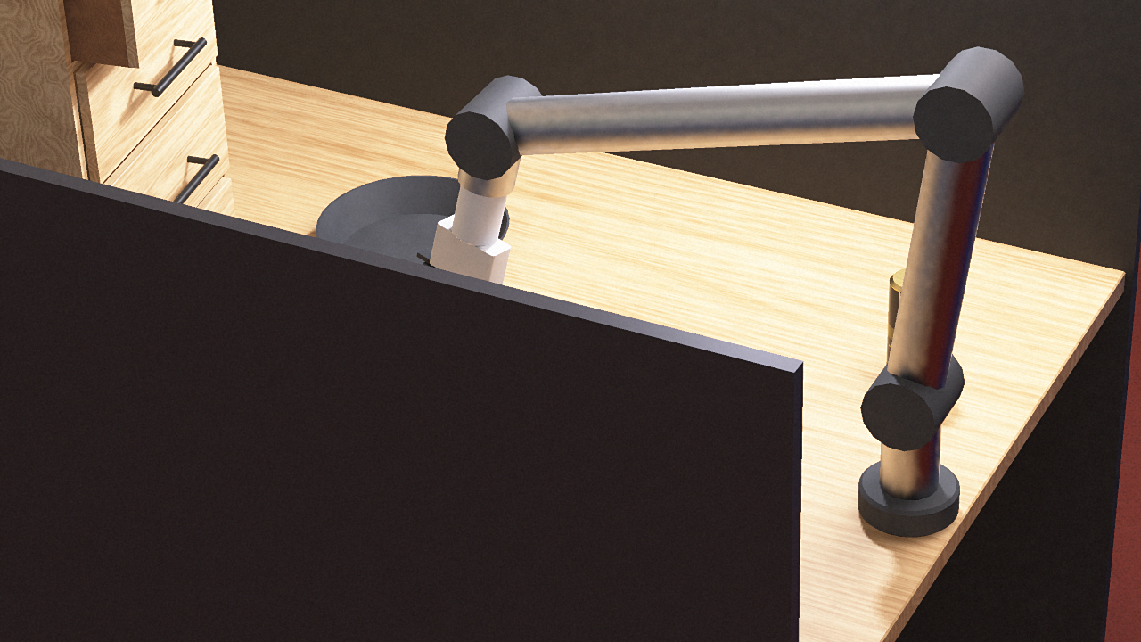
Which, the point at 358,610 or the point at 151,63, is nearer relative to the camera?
the point at 358,610

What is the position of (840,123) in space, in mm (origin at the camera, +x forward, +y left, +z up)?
(2876, -269, 197)

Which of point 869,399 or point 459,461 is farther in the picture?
point 869,399

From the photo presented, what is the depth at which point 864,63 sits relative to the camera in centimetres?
353.6

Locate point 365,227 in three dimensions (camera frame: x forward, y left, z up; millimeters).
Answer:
(3644, 258, 118)

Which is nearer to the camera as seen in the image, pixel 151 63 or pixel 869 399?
pixel 869 399

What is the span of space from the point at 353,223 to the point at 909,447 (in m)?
0.917

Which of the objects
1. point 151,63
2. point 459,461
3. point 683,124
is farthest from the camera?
point 151,63

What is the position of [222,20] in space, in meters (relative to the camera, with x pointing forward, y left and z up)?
(3.991, 0.481, 0.416)

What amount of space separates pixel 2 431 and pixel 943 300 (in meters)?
0.983

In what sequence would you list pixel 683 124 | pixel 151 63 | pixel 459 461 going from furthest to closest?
pixel 151 63
pixel 683 124
pixel 459 461

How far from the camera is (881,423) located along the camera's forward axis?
9.909 feet

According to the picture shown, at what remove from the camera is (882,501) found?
10.087 ft

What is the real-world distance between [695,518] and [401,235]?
1.102m

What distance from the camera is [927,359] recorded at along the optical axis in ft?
9.753

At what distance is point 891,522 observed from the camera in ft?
10.069

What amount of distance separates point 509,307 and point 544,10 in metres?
1.200

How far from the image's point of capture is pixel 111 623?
3082 millimetres

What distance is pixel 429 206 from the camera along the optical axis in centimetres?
366.8

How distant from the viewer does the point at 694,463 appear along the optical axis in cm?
257.8

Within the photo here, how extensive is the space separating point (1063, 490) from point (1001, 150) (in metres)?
0.490

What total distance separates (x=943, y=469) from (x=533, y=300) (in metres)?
0.716

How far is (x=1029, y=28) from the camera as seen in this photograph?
340.4 cm
